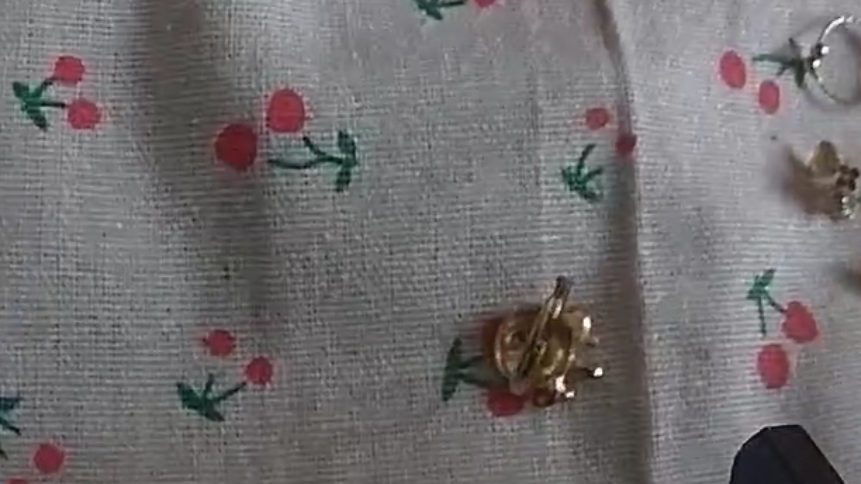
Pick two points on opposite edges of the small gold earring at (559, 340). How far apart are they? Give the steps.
Actual size ≈ 1.5 cm
Edge pixels: (504, 377), (591, 319)
Size in pixels = √((591 - 504)² + (377 - 319)²) = 105 px
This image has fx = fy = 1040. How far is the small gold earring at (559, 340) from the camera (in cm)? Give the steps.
Distance = focal length · actual size / size in pixels = 1040 · 1.5 / 105 = 14.9 cm
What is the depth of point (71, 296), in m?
0.133
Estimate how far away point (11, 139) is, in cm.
13.6
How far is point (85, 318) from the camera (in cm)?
13.2
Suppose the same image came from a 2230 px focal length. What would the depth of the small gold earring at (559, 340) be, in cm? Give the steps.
Distance = focal length · actual size / size in pixels = 2230 · 1.5 / 105 = 31.9 cm
